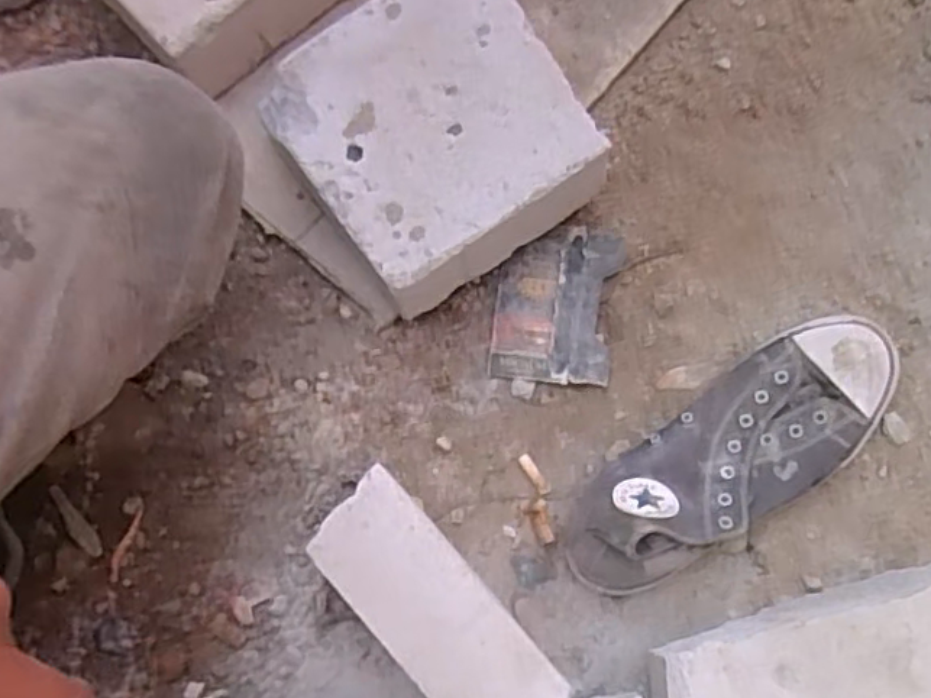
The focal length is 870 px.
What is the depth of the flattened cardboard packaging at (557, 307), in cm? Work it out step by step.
Edges: (564, 226), (564, 387)
True span ≈ 12.2 cm
Span in pixels = 387 - 226 = 161 px
Distance = focal length × true span / span in pixels = 870 × 12.2 / 161 = 65.9 cm
